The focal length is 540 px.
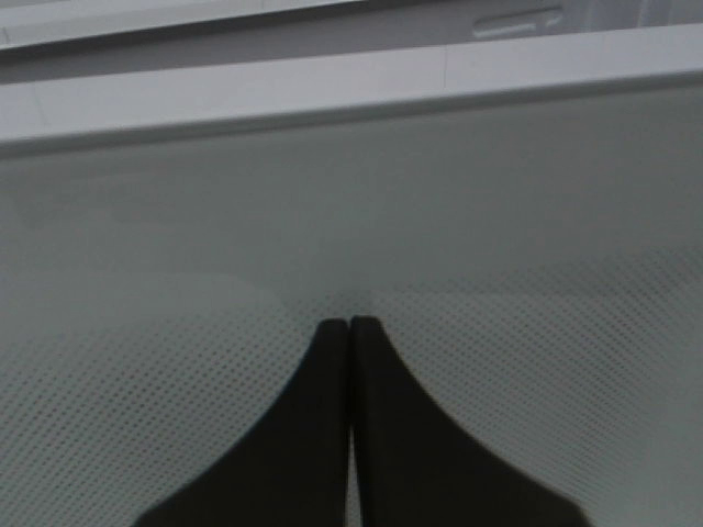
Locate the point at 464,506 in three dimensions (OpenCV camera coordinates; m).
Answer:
(0.012, 0.028, 0.057)

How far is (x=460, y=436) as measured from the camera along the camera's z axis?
0.244ft

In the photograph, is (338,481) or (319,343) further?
(319,343)

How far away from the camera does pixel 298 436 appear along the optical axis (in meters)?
0.075

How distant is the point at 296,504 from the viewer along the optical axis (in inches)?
2.31

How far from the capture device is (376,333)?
0.108 m

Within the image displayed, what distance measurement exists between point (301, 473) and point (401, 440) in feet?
0.049

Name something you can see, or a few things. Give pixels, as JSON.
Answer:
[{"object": "dotted glass", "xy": [494, 243]}]

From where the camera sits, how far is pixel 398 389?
3.46 inches

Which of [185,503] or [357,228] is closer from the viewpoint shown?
[185,503]

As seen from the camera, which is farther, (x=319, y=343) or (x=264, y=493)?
(x=319, y=343)

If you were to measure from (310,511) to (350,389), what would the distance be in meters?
0.044

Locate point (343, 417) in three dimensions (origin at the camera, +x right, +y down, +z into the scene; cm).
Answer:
(-0.1, 3.0, 9.0)

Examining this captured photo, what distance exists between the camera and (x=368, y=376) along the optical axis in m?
0.092

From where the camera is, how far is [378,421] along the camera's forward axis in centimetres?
7.9

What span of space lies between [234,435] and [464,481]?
0.269 ft

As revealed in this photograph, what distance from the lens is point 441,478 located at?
0.209ft
